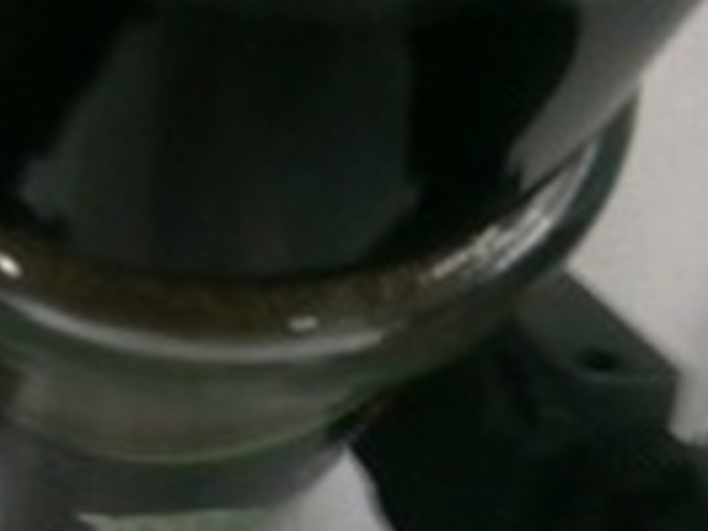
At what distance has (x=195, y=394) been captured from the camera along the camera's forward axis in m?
0.050

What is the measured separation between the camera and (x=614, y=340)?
71mm

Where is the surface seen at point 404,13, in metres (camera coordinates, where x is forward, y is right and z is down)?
(0.032, 0.001, -0.007)

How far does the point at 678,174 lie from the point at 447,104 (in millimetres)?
132

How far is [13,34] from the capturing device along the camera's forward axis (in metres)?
0.034

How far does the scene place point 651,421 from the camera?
6.6 cm

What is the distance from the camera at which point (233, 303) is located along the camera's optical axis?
0.046 metres

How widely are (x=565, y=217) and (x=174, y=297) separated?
17 millimetres

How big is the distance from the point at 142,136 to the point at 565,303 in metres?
0.043

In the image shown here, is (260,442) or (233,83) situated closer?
(233,83)

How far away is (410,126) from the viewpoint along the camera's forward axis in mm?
38

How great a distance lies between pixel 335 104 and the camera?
0.036 meters

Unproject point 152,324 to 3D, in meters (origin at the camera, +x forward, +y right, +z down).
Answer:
(0.046, -0.008, 0.002)

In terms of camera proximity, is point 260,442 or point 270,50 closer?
point 270,50

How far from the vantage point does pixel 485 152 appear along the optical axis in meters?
0.042

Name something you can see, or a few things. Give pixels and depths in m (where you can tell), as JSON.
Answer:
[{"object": "small glass jar", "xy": [104, 522]}, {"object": "glossy black cap", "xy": [211, 40], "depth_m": 0.033}]
